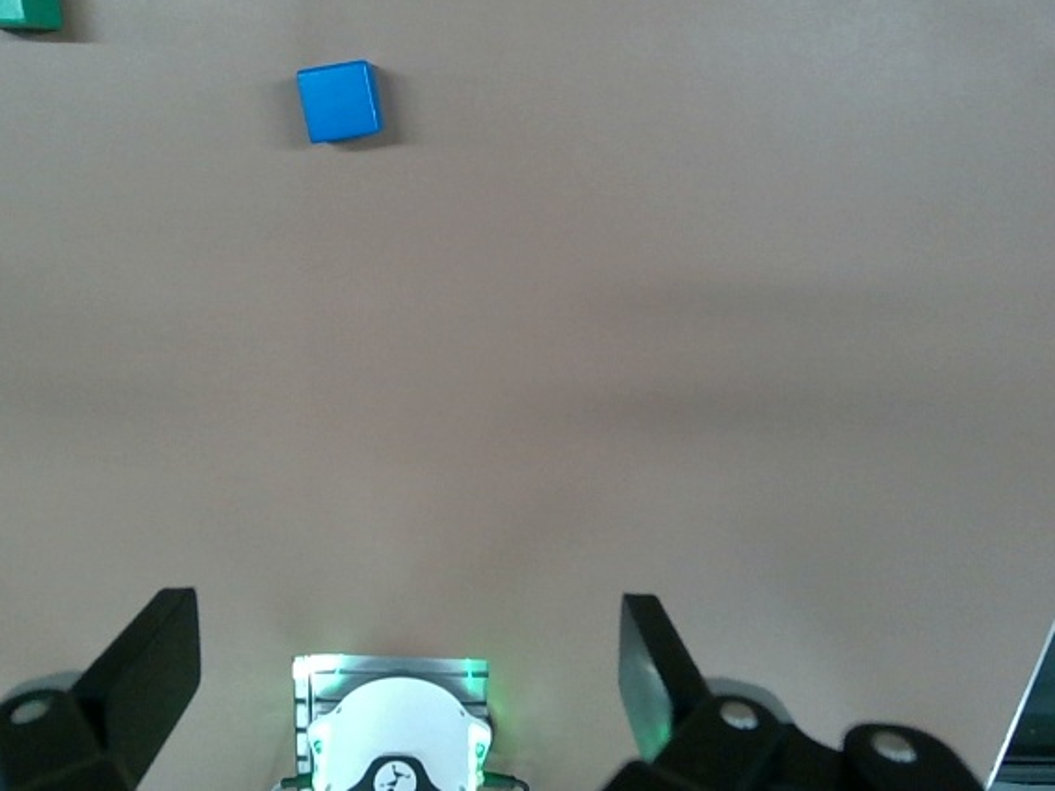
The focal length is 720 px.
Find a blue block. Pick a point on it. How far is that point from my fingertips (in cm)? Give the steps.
Where the fingertips would meet: pixel (418, 610), depth ≈ 16.4 cm
Blue block: pixel (338, 93), depth ≈ 49.7 cm
Forward = object depth - fingertip depth = 49.7 - 16.4 = 33.3 cm
Right of the fingertips ≈ -7.7 cm
Down from the fingertips ≈ -23.6 cm
Total distance = √(forward² + right² + down²) = √(33.3² + (-7.7)² + (-23.6)²) = 41.5 cm
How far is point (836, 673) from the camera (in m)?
0.728
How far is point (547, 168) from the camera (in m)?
0.561
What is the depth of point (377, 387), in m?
0.615
